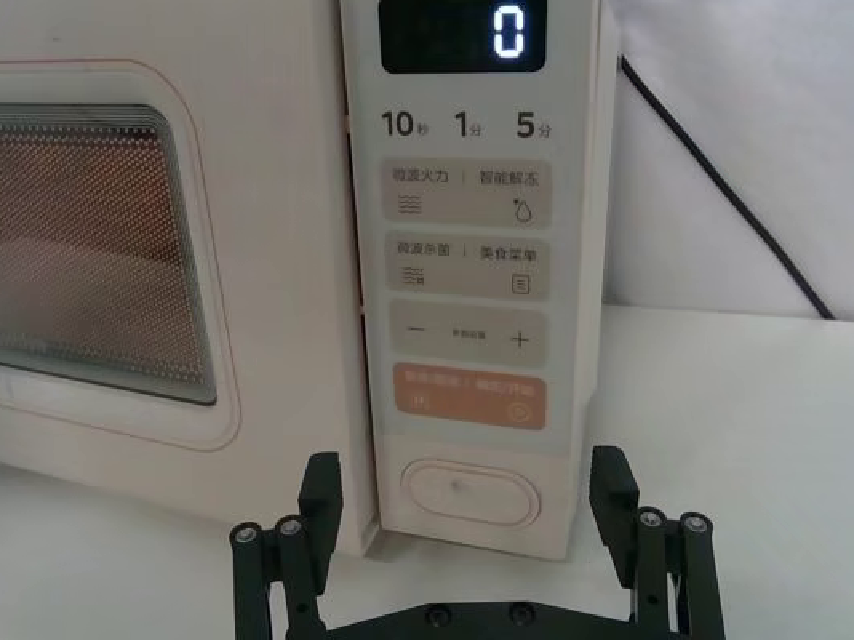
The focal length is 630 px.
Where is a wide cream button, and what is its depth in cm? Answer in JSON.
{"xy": [477, 501], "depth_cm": 25.5}
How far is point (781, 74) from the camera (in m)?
0.427
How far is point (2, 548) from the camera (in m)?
0.291
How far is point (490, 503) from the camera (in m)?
0.253
